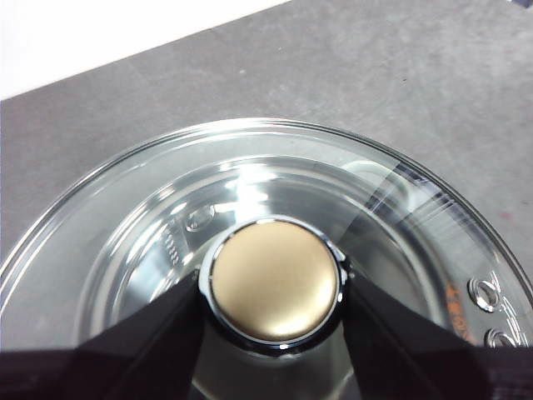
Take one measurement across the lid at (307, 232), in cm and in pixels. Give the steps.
Physical size ≈ 20.5 cm
Endpoints: (25, 235), (493, 231)
Apparent size = √((493 - 25)² + (235 - 231)²) = 468 px
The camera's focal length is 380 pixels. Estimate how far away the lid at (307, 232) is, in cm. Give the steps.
Depth = focal length · physical size / apparent size = 380 · 20.5 / 468 = 16.6 cm
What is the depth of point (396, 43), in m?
0.653
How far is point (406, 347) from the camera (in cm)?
7.9
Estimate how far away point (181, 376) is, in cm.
10.1
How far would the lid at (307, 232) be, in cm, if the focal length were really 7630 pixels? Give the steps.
Depth = focal length · physical size / apparent size = 7630 · 20.5 / 468 = 334.2 cm
